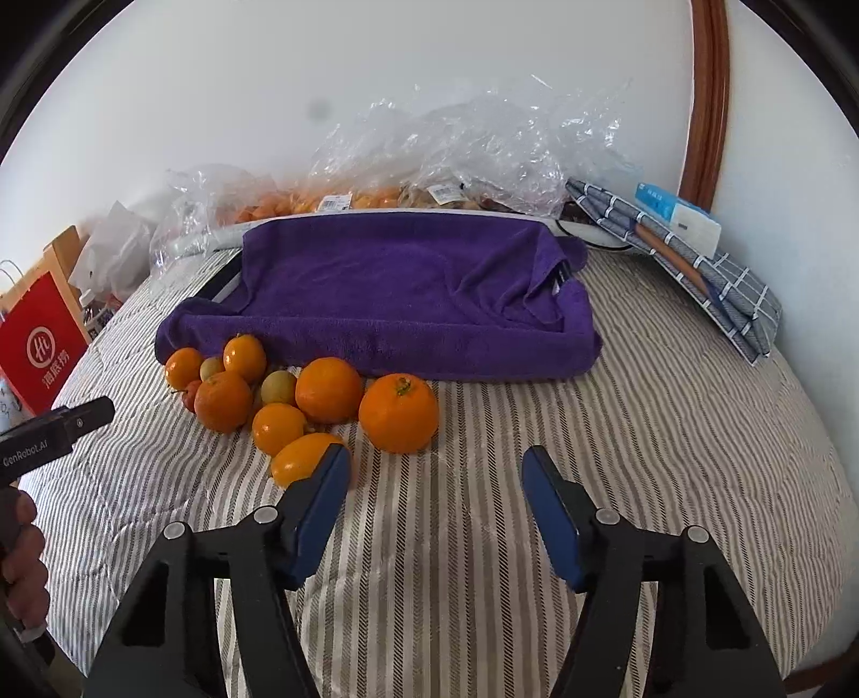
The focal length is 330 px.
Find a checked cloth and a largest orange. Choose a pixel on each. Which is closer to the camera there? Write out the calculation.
Checked cloth: at (714, 290), depth ~ 24.5 cm
Largest orange: at (397, 413), depth ~ 16.4 cm
Comparison: 16.4 < 24.5
Closer: largest orange
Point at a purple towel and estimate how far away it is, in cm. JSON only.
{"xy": [397, 290], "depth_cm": 28.4}
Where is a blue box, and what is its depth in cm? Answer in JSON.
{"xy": [676, 216], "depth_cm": 30.9}
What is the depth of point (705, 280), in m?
0.251
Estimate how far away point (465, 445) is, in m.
0.182
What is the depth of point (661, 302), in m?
0.294
